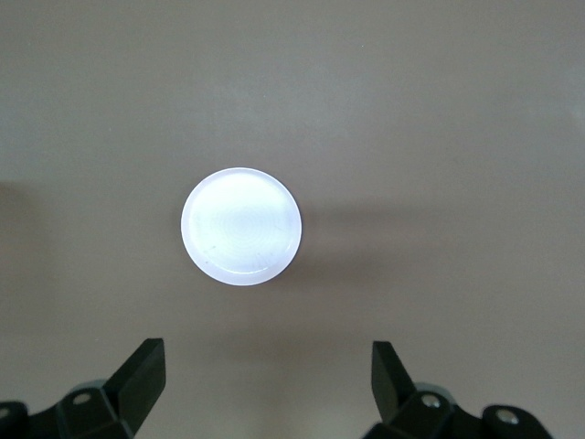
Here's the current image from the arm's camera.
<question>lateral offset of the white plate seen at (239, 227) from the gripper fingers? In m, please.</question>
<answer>left by 0.07 meters</answer>
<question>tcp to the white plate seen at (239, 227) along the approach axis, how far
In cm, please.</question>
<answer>39 centimeters</answer>
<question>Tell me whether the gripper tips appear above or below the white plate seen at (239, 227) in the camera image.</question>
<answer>below</answer>
